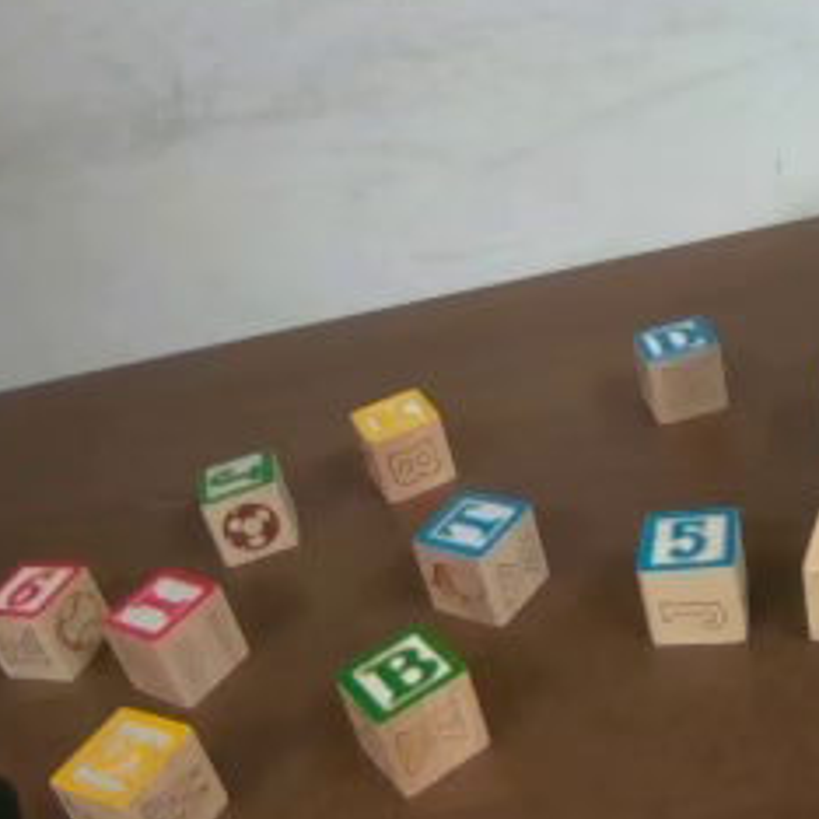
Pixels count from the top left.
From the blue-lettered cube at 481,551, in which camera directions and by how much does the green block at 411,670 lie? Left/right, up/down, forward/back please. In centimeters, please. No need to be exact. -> 2 centimetres to the left, 3 centimetres down, 4 centimetres back
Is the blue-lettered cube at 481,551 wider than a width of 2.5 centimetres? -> yes
